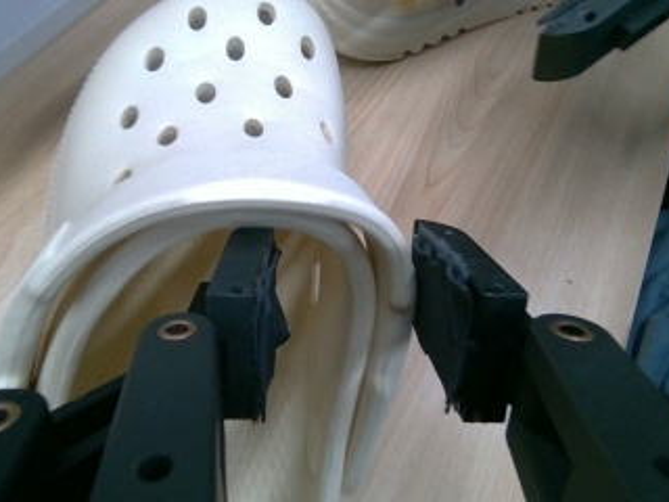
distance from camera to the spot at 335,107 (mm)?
153 millimeters

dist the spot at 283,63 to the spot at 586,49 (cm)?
8.7 centimeters

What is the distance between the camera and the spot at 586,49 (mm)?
128 millimeters

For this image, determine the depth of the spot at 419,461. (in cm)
18.6 centimeters

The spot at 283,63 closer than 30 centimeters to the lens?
yes

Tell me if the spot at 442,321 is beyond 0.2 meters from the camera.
no

